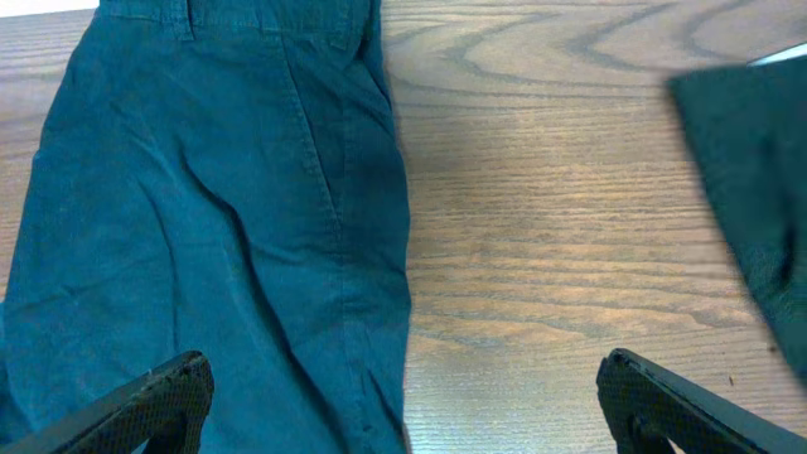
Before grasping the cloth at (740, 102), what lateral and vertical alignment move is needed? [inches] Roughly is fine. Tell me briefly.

11 inches to the right and 1 inch up.

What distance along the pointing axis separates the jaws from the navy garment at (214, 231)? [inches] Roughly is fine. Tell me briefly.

6 inches or so.

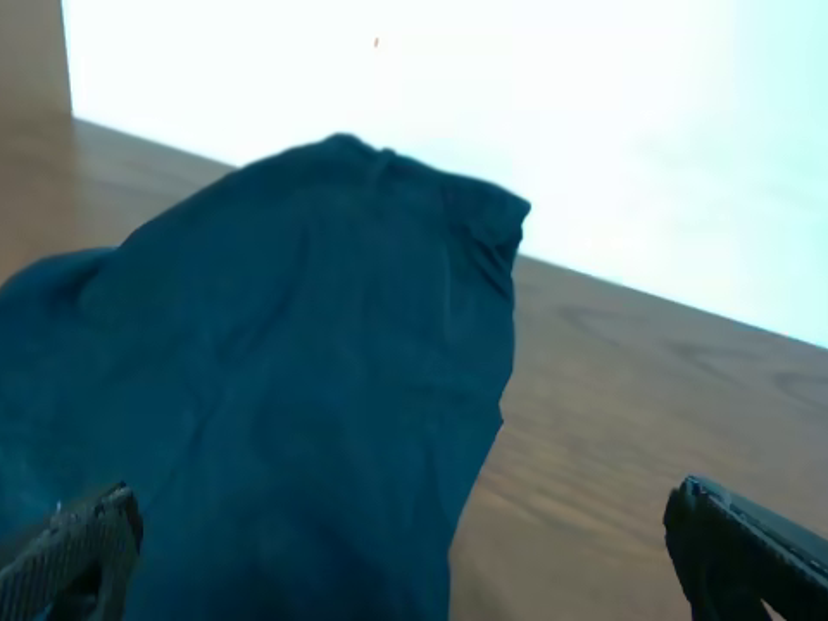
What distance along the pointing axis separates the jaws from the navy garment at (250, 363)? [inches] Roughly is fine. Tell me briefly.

7 inches or so.

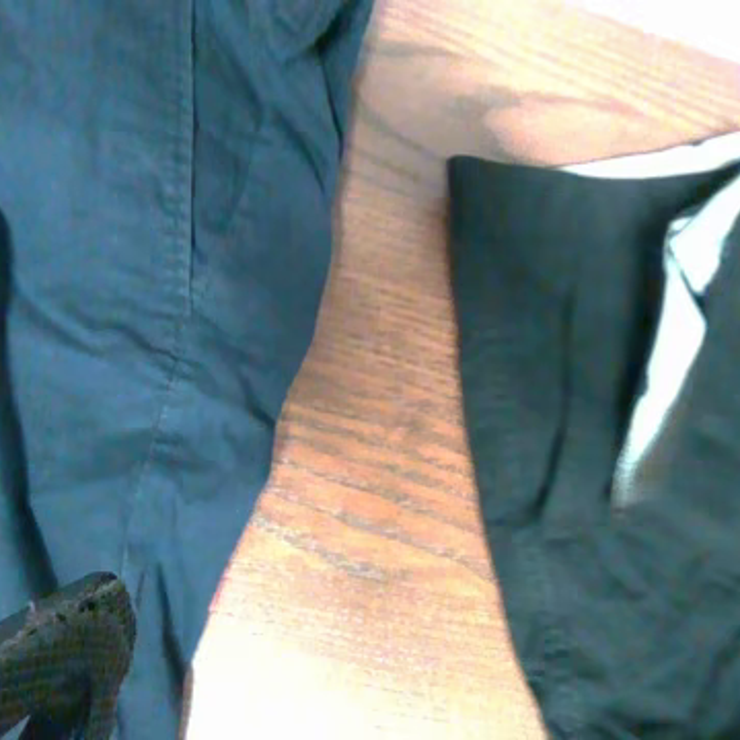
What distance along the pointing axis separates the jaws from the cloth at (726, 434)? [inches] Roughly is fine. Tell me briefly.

9 inches or so.

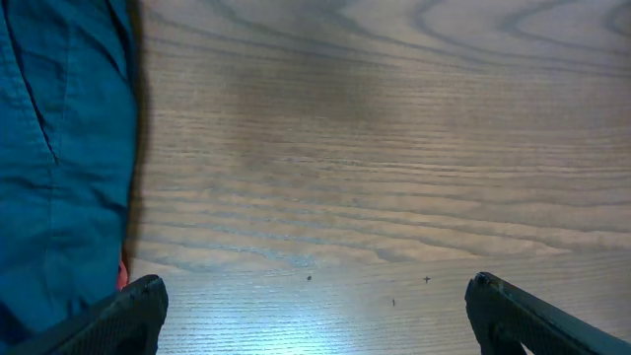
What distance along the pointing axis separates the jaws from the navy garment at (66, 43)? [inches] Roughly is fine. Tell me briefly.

7 inches or so.

